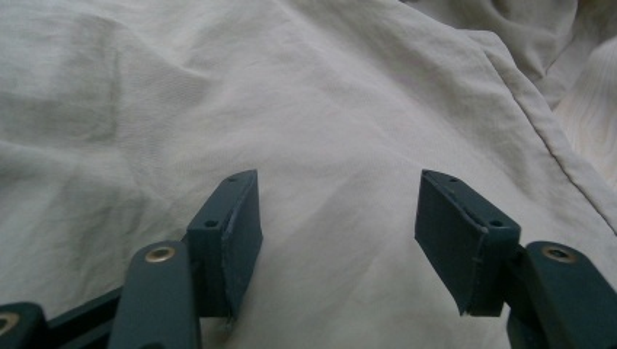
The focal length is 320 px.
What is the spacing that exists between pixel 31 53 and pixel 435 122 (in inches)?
6.43

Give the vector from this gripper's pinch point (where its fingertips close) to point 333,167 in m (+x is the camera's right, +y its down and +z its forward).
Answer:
(0.001, -0.010, 0.017)

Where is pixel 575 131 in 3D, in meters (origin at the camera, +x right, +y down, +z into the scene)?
(0.177, -0.029, 0.207)

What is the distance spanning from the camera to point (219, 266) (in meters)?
0.06

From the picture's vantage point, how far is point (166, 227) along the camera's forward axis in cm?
10.0

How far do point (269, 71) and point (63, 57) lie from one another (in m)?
0.08

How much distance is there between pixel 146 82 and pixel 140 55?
0.038 feet

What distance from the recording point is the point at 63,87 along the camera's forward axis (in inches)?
3.64

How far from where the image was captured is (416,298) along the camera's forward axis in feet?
0.36

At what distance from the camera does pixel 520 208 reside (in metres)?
0.15

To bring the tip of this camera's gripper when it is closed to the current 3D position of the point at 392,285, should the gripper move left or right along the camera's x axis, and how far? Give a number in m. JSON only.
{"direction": "right", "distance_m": 0.020}

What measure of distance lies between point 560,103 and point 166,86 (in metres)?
0.26

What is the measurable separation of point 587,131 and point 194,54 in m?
0.25

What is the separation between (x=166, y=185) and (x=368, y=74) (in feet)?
0.38

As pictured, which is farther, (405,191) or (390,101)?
(390,101)

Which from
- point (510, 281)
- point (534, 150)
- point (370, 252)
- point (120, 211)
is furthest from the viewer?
point (534, 150)

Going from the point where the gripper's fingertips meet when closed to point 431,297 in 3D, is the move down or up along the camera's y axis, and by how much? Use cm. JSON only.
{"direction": "down", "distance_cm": 3.7}

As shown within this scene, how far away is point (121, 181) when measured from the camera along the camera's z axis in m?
0.10

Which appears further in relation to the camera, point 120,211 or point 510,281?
point 120,211

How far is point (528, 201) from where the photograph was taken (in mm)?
151

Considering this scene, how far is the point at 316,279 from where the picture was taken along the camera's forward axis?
10.4 cm

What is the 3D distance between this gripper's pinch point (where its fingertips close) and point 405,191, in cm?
3.9

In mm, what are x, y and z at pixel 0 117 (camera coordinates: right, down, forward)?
(-75, -14, 76)

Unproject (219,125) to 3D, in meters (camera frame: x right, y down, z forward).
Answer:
(-0.035, -0.019, 0.125)

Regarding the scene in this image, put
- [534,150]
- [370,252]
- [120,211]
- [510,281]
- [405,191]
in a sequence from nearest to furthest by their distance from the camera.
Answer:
[510,281] → [120,211] → [370,252] → [405,191] → [534,150]

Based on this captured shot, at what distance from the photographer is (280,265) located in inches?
4.08

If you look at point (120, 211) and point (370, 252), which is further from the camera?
point (370, 252)
